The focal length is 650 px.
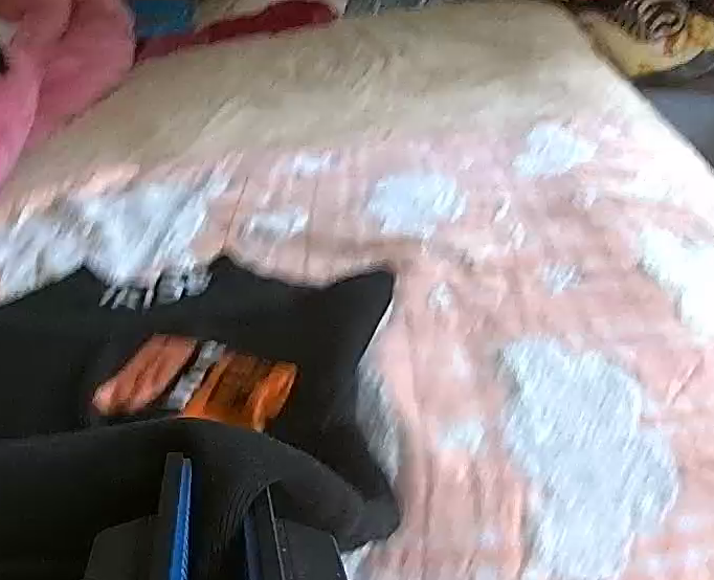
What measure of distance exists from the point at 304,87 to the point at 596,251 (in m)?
0.753

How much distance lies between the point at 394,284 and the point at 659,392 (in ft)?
0.634

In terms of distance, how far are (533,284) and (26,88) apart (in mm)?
984

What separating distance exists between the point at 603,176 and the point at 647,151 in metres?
0.106

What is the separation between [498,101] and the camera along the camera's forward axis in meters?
0.866

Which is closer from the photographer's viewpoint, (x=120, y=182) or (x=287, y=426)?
(x=287, y=426)

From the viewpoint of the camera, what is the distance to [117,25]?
1675mm

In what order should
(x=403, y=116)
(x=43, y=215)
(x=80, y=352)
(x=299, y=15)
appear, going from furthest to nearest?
(x=299, y=15) > (x=403, y=116) > (x=43, y=215) > (x=80, y=352)

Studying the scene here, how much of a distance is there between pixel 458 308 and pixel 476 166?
0.884 ft

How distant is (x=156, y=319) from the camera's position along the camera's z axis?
45.9 centimetres

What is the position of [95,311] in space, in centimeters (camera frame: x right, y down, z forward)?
(-20.7, 1.7, 48.2)

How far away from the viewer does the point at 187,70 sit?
1.479m

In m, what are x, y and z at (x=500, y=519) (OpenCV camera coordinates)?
(0.071, 0.105, 0.283)

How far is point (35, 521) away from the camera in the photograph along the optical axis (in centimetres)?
13.4

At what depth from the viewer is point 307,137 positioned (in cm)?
85.1

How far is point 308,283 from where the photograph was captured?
48.1cm

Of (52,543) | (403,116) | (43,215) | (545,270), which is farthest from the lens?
(403,116)

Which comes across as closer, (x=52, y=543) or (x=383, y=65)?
(x=52, y=543)

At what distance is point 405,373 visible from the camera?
39.0 centimetres

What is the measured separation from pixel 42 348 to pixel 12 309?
0.328 ft

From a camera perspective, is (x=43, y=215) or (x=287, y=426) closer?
(x=287, y=426)

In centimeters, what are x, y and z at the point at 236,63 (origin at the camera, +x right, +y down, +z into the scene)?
(-26.9, -54.0, 144.0)

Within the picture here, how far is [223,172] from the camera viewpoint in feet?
2.507
